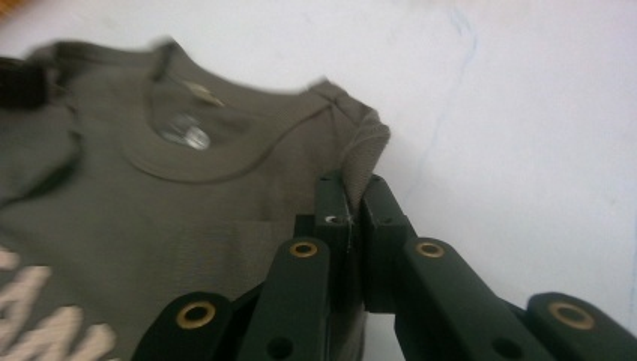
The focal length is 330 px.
Q1. Who's closer to the camera, the spot at pixel (211, 191) or the spot at pixel (502, 330)? Format: JSON
A1. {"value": "spot at pixel (502, 330)"}

Q2. Is it the spot at pixel (29, 330) or the spot at pixel (172, 130) that's farther from the camera? Format: JSON
A2. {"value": "spot at pixel (172, 130)"}

Q3. how far apart the spot at pixel (29, 330) and the spot at pixel (606, 214)
[cm] Format: JSON
A3. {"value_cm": 20.5}

Q4. I'm wondering how far the spot at pixel (211, 191) is from the spot at pixel (172, 130). [cm] Format: JSON
A4. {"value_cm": 5.6}

Q5. How distant is the spot at pixel (502, 330) from the spot at pixel (281, 35) in cm? Format: JSON
A5. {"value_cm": 20.4}

Q6. Determine whether the spot at pixel (149, 161) is positioned farther from the camera than the spot at pixel (606, 214). Format: JSON
A6. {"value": true}

Q7. Say whether the spot at pixel (281, 35) is located less than 41 cm from the camera that shot this. Format: JSON
A7. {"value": true}

